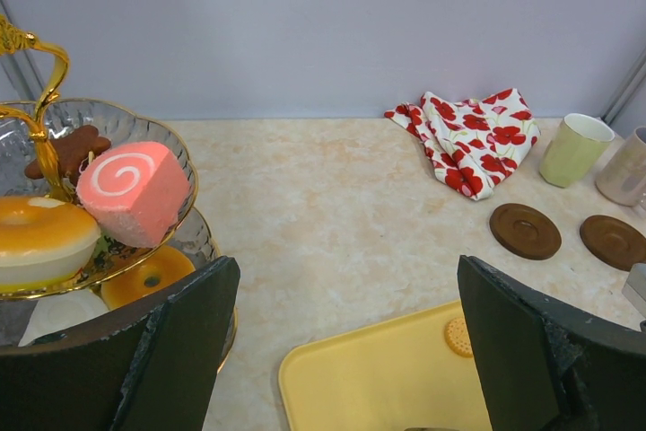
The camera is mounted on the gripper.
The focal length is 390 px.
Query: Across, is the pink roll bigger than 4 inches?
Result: Nope.
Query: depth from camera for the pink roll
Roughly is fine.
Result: 8 inches.
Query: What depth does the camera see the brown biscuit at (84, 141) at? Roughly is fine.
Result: 10 inches.
